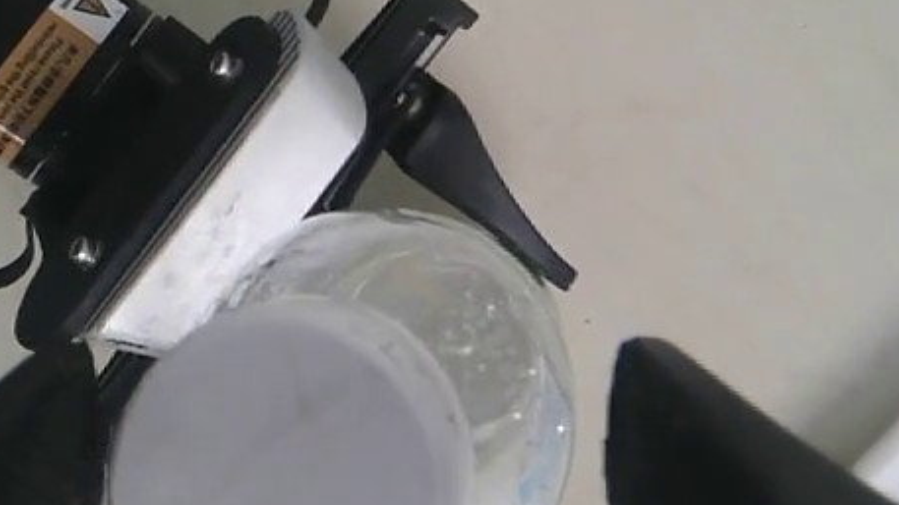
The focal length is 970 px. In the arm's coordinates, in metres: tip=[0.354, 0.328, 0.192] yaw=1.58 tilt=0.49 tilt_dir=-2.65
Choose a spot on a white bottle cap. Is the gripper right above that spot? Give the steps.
White bottle cap: at (292, 460)
Where the gripper would land: (359, 414)
Gap right in the picture ≈ -0.003 m
Gap up in the picture ≈ -0.001 m
Picture right, in the arm's axes = (cos(yaw), sin(yaw)) = (cos(1.58), sin(1.58)) = (-0.009, 1.000)
Picture up, in the arm's axes = (-sin(yaw), cos(yaw)) = (-1.000, -0.009)
Move = gap right × picture right + gap up × picture up = -0.003 × (-0.009, 1.000) + (-0.001) × (-1.000, -0.009) = (0.001, -0.003) m
Goal = tip + move = (0.354, 0.328) + (0.001, -0.003) = (0.355, 0.325) m
Length of the move = √(0.001² + (-0.003)²) = 0.003 m
Lined up (within 0.02 m)? 0.003 < 0.02, so yes
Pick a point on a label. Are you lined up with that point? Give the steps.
Label: at (56, 52)
Where the gripper would land: (359, 414)
Gap right in the picture ≈ -0.098 m
Gap up in the picture ≈ 0.065 m
Picture right, in the arm's axes = (cos(yaw), sin(yaw)) = (cos(1.58), sin(1.58)) = (-0.009, 1.000)
Picture up, in the arm's axes = (-sin(yaw), cos(yaw)) = (-1.000, -0.009)
Move = gap right × picture right + gap up × picture up = -0.098 × (-0.009, 1.000) + 0.065 × (-1.000, -0.009) = (-0.064, -0.099) m
Goal = tip + move = (0.354, 0.328) + (-0.064, -0.099) = (0.290, 0.229) m
Length of the move = √((-0.064)² + (-0.099)²) = 0.118 m
Lined up (within 0.02 m)? 0.118 ≥ 0.02, so no
